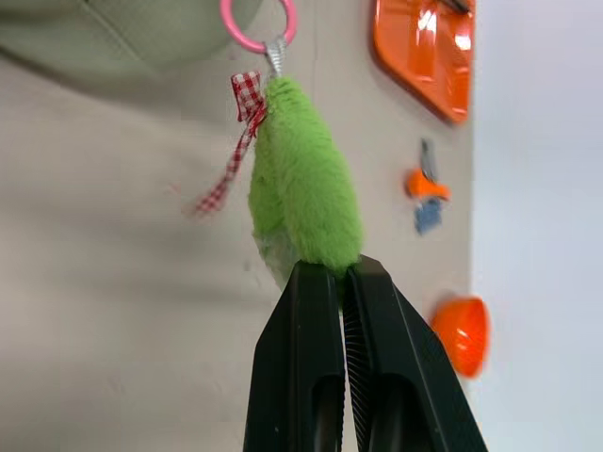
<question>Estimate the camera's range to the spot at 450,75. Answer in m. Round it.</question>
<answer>It's about 0.58 m away.</answer>
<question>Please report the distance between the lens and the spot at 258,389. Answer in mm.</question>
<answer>Depth: 60 mm.</answer>
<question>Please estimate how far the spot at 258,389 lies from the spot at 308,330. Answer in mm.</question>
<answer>That's roughly 13 mm.</answer>
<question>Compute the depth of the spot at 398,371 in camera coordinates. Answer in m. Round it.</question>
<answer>0.06 m.</answer>
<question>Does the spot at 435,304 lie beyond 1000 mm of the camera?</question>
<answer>No</answer>
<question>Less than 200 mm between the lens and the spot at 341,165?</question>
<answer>Yes</answer>
